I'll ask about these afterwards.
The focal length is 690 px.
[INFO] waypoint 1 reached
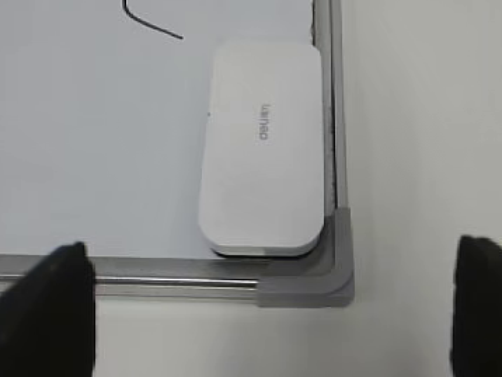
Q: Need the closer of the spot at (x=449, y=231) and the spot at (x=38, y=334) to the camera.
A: spot at (x=38, y=334)
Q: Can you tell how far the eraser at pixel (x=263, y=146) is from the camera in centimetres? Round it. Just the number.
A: 35
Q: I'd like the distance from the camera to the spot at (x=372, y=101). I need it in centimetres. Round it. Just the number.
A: 40
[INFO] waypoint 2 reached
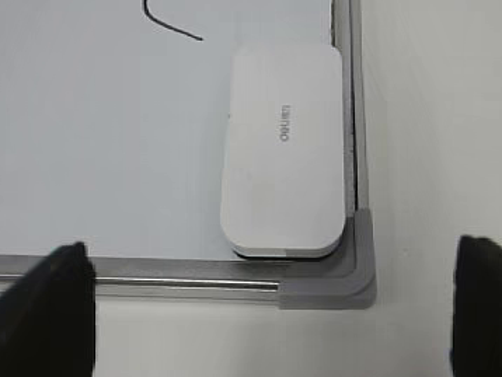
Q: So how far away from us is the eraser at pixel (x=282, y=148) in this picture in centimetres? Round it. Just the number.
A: 35
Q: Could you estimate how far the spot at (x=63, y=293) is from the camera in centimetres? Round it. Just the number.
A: 11
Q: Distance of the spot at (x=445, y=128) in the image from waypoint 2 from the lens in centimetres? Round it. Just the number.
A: 38
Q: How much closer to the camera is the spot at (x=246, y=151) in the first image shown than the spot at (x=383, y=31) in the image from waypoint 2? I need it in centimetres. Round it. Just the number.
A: 7
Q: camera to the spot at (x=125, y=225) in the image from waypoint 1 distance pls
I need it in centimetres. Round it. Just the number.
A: 36
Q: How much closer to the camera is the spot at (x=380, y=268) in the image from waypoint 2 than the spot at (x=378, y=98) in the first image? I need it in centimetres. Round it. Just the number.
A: 6
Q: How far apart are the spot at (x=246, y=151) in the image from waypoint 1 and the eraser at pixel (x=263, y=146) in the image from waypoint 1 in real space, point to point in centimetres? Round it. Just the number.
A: 1
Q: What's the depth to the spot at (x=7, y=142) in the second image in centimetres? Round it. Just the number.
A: 39
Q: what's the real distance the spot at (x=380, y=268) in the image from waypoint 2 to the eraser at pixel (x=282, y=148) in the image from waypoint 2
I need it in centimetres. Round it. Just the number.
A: 8
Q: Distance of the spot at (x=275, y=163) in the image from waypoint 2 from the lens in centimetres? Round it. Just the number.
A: 35
